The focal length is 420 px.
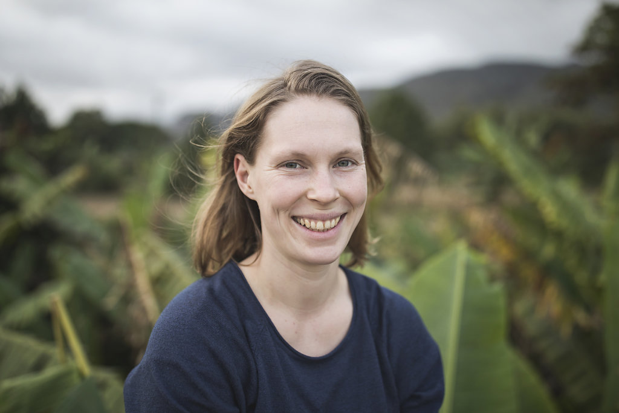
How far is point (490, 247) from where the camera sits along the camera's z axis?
6551 millimetres

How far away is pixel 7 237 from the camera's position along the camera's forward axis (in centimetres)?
742

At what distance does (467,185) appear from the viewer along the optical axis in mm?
13750

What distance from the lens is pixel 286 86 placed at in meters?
1.47

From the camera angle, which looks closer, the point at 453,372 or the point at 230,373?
the point at 230,373

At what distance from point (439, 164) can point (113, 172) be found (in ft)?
60.4

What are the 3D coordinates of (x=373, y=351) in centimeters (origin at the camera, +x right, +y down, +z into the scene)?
(24, 55, 158)

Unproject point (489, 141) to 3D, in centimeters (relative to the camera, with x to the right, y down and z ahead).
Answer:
(192, -69, 443)

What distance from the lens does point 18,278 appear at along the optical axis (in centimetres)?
699

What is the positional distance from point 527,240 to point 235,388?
16.3 feet

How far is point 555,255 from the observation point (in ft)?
16.3

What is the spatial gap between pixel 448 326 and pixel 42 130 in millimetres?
14003

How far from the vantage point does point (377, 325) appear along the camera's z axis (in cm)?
168

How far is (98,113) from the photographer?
22781 mm

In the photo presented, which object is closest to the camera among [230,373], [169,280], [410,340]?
[230,373]

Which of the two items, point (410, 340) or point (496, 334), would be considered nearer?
point (410, 340)

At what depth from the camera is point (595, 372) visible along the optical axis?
4.02 meters

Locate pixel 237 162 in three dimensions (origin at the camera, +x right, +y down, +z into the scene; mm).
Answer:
(-281, -171, 1632)

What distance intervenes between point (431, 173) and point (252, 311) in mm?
3469

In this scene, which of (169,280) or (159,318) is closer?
(159,318)

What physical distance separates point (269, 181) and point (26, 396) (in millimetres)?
1688

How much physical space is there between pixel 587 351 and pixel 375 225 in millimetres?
2579

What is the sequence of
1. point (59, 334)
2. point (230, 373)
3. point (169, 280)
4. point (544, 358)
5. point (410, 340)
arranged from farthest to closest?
point (544, 358)
point (169, 280)
point (59, 334)
point (410, 340)
point (230, 373)
